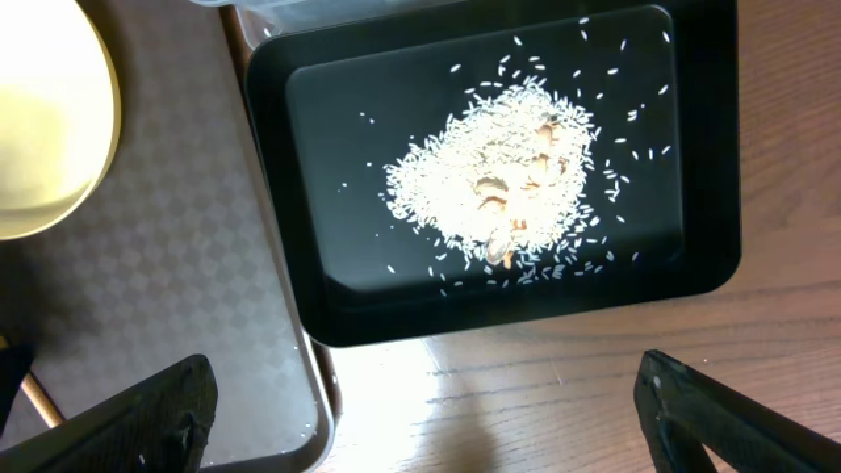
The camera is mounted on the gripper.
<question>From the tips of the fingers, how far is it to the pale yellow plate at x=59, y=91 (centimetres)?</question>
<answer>32.3 centimetres</answer>
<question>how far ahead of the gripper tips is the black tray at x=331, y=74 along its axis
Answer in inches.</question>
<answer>8.6 inches</answer>
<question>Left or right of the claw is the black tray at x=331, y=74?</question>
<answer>Left</answer>
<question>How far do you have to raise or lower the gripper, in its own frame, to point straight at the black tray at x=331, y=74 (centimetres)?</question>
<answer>Up 5.1 centimetres</answer>
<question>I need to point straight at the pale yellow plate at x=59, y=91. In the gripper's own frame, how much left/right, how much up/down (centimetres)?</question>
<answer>Left 23.5 centimetres and up 4.2 centimetres</answer>
